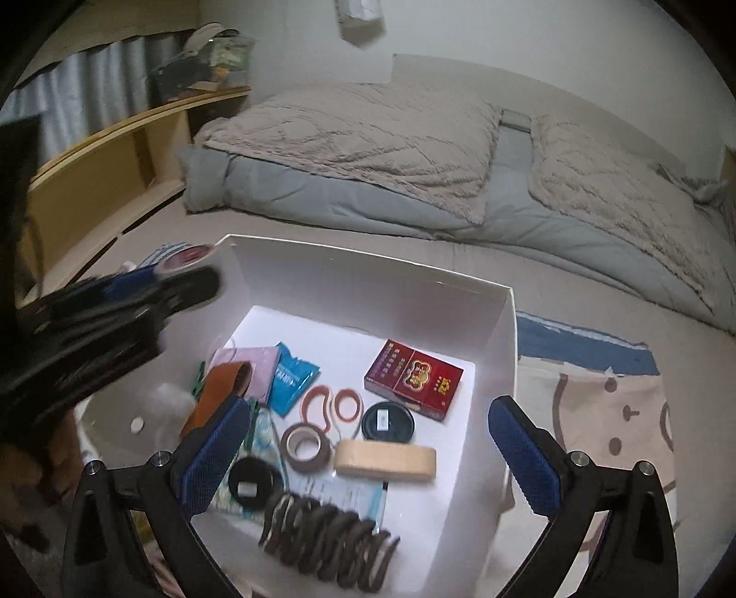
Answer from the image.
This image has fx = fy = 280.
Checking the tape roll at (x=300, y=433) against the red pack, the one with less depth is the tape roll.
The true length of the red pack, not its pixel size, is 86 millimetres.
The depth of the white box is 317 millimetres.
